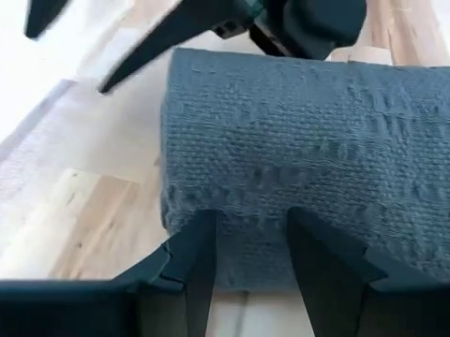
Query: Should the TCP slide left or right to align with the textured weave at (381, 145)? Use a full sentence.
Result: The textured weave at (381, 145) lies to the gripper's right.
